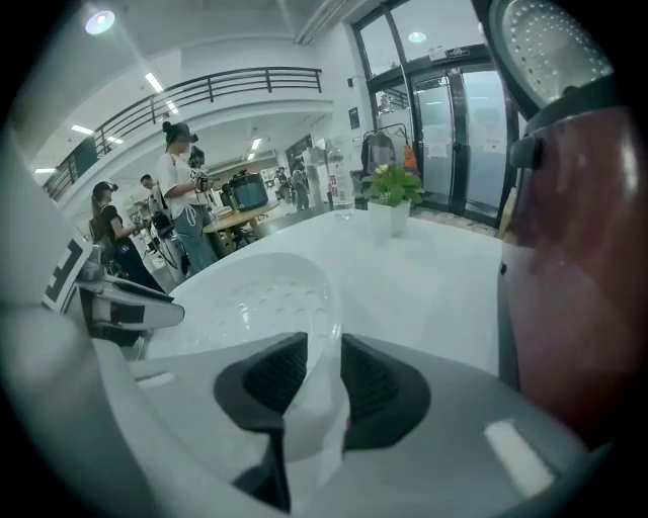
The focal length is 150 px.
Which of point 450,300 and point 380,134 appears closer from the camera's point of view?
point 450,300

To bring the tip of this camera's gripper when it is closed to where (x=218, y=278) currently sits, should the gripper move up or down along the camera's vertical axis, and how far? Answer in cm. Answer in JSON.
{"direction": "up", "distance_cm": 3.0}

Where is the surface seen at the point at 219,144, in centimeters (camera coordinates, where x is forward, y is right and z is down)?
(304.8, -291.2, -315.4)

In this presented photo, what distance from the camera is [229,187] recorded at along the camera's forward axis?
907 millimetres

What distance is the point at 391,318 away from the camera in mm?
153

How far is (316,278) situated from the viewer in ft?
0.490

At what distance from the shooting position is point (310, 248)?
31.9 centimetres

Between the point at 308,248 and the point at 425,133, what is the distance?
3.142 metres

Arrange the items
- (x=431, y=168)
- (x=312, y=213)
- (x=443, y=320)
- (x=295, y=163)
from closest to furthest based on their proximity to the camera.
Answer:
1. (x=443, y=320)
2. (x=431, y=168)
3. (x=312, y=213)
4. (x=295, y=163)

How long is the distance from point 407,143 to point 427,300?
9.613ft

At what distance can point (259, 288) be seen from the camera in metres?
0.173

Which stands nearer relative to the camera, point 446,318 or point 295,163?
point 446,318

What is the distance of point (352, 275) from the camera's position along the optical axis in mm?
225

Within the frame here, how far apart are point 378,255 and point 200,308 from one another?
273 millimetres

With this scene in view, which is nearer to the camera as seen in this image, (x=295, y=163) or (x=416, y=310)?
(x=416, y=310)

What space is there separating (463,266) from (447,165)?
113.07 inches

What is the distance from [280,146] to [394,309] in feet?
19.530

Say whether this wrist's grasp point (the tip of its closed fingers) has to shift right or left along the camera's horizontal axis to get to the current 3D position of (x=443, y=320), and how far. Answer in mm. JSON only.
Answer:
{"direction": "right", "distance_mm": 134}

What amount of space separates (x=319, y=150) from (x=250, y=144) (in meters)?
2.459

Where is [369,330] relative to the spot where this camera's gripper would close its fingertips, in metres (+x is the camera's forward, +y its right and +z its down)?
(0.040, 0.051, 0.020)

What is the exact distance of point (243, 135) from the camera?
10.286ft

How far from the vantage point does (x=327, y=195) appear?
13.094ft

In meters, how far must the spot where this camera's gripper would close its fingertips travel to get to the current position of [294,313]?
0.048

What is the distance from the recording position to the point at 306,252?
1.002 ft

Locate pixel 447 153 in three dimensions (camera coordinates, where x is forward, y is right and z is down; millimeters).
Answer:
(1760, 1927, -1708)

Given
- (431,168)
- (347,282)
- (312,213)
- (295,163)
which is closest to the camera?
(347,282)

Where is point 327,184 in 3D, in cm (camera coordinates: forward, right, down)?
(379.0, 3.1, -199.0)
